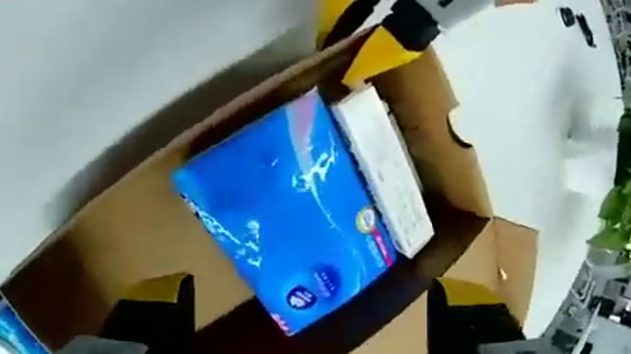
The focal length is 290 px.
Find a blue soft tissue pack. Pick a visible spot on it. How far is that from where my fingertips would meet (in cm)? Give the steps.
Where the fingertips would meet: at (322, 270), depth: about 12.8 cm
Blue soft tissue pack: at (276, 192), depth: about 15.8 cm
Forward = object depth - fingertip depth = 15.8 - 12.8 = 3.0 cm
Right of the fingertips: about -2.3 cm
Down from the fingertips: about -3.3 cm
Straight-line distance = sqrt(forward^2 + right^2 + down^2) = sqrt(3.0^2 + (-2.3)^2 + (-3.3)^2) = 5.0 cm
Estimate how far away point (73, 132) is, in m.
0.171
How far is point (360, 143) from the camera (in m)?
0.166
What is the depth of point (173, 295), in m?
0.087
